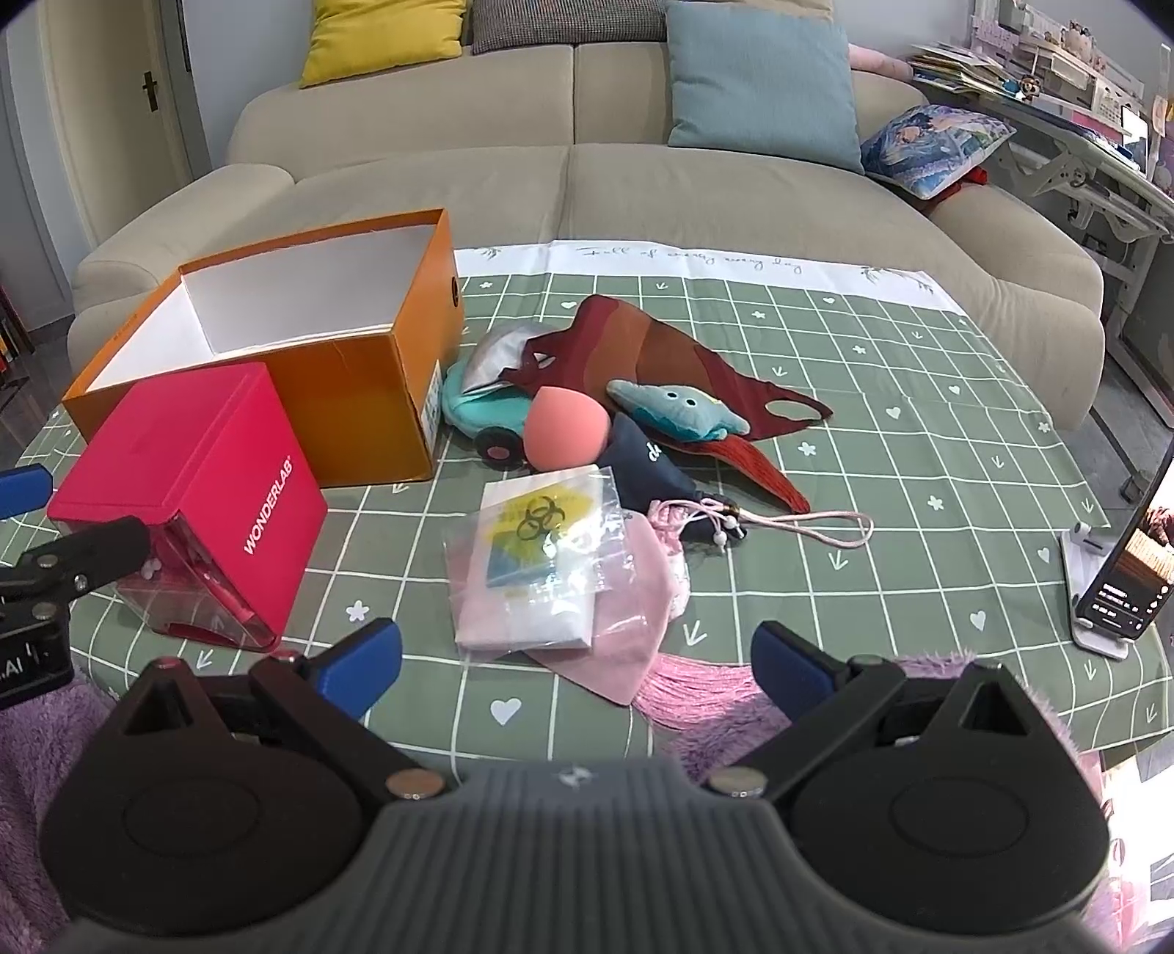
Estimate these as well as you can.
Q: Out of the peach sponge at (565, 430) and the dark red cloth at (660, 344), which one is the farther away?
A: The dark red cloth.
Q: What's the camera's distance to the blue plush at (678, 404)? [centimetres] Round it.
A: About 32 centimetres.
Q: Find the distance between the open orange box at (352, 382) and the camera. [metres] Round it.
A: About 0.29 metres.
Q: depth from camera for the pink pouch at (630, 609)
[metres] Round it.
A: About 0.25 metres.
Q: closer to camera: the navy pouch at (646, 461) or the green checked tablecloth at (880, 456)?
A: The navy pouch.
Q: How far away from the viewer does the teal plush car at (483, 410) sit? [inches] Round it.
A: About 14 inches.
